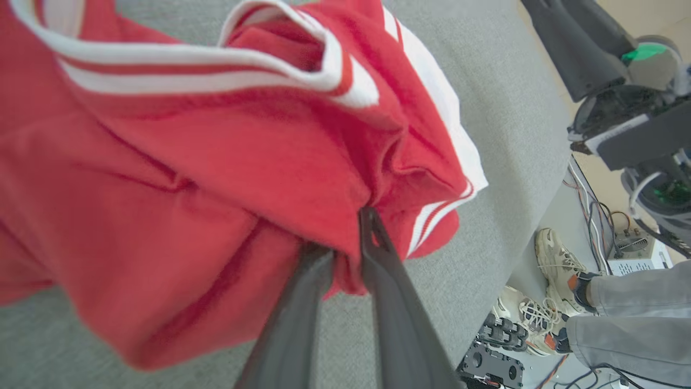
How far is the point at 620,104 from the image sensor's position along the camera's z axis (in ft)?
0.479

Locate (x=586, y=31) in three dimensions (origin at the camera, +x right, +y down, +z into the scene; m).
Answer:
(0.162, -0.104, 0.167)

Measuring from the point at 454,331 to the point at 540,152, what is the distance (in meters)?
0.239

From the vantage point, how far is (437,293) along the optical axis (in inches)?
7.22

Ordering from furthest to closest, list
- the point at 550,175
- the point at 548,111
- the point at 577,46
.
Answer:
the point at 548,111
the point at 550,175
the point at 577,46

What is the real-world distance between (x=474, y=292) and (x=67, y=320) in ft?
0.765

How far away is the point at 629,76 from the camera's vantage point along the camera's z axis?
0.473 ft

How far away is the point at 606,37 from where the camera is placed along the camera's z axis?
163 mm

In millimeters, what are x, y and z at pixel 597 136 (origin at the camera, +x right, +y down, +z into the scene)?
(147, -29, 146)

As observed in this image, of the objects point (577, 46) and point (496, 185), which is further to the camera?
point (496, 185)

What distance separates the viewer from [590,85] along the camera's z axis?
15.2 centimetres

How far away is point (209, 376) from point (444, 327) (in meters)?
0.147

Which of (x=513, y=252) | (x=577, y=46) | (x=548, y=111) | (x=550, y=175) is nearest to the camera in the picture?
(x=577, y=46)

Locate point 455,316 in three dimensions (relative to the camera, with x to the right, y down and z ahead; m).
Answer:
(0.081, 0.095, 0.188)

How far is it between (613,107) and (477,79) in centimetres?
13.2

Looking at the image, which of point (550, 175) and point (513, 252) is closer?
point (513, 252)

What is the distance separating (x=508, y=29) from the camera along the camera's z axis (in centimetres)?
34.6

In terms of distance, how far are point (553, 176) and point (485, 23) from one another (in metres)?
0.203

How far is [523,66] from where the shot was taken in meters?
0.336

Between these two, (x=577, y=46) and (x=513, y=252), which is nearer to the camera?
(x=577, y=46)

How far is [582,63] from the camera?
0.501 feet

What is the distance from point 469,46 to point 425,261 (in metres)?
0.232

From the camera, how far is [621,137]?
13.6 cm
